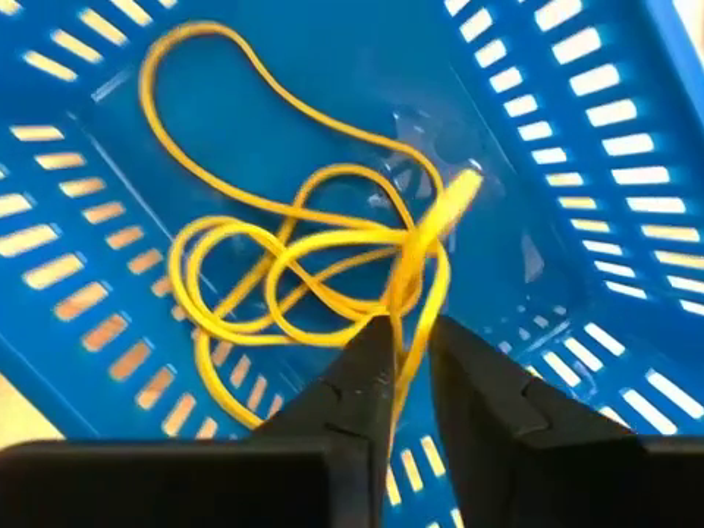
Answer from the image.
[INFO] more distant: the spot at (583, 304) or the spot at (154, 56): The spot at (583, 304)
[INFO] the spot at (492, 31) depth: 0.102 m
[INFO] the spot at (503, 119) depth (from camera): 0.118 m
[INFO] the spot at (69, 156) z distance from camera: 0.111 m
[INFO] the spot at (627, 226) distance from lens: 0.105 m
